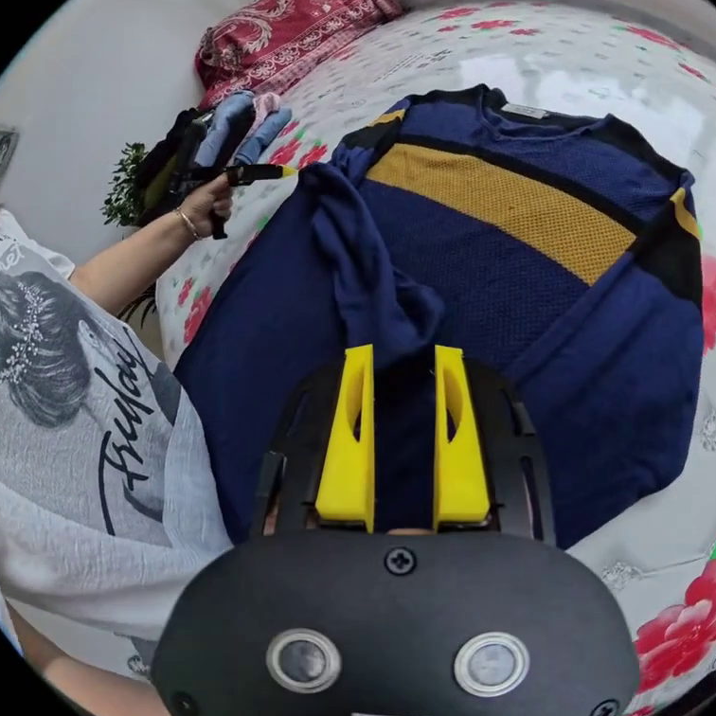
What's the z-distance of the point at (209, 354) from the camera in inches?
approximately 15.3 in
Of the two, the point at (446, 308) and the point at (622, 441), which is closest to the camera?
the point at (622, 441)
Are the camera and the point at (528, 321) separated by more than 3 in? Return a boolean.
true
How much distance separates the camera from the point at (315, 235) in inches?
approximately 12.1 in
